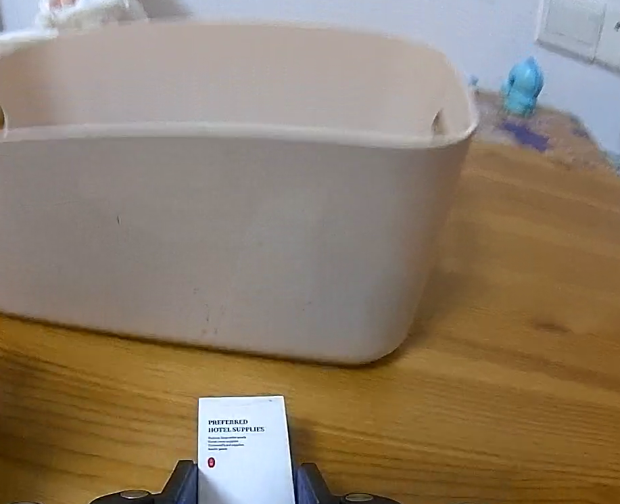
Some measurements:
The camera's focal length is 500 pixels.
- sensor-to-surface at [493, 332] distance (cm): 26.0
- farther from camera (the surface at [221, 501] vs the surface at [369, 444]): surface at [369, 444]
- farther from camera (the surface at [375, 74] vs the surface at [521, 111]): surface at [521, 111]
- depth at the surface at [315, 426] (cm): 20.5
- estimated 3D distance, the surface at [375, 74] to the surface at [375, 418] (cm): 22.0
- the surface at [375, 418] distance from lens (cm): 21.0
